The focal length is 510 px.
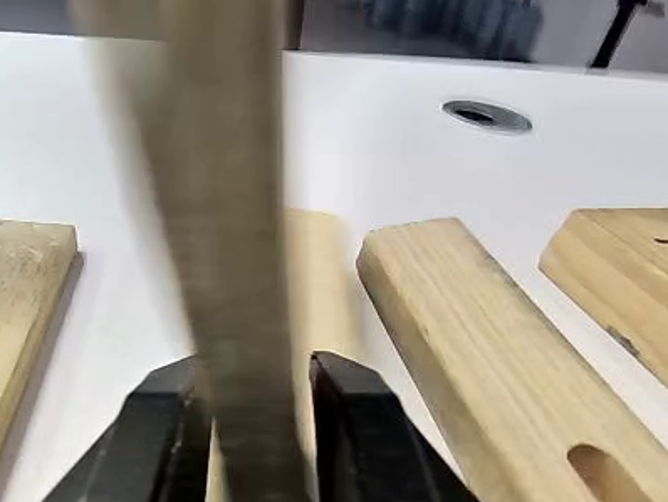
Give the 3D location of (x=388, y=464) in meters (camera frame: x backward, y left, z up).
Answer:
(-0.062, -0.007, -0.027)

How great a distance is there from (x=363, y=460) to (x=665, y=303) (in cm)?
14.0

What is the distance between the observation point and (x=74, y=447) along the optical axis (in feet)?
0.34

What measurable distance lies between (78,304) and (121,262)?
25 mm

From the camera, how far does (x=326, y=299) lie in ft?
0.53

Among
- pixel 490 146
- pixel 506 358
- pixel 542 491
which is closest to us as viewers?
pixel 542 491

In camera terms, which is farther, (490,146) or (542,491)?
(490,146)

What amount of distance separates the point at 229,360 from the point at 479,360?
85 mm

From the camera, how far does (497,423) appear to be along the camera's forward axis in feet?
0.36

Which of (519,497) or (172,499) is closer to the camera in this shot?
(172,499)

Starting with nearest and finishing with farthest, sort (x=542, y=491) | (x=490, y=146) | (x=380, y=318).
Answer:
(x=542, y=491) < (x=380, y=318) < (x=490, y=146)

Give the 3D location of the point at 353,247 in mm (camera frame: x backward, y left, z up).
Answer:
(-199, -7, 1)

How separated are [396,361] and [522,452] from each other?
4.7cm

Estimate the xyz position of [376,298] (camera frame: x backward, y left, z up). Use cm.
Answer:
(-16.6, -1.4, -1.5)

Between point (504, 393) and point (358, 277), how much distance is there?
2.87 inches

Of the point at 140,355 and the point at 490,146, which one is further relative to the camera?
the point at 490,146

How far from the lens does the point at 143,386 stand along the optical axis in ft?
0.24

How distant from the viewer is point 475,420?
0.11 metres

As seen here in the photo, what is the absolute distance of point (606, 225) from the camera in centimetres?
19.0

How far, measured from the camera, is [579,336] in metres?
0.18

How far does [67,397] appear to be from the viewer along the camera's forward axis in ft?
0.37

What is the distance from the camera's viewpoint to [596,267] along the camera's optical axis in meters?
0.19
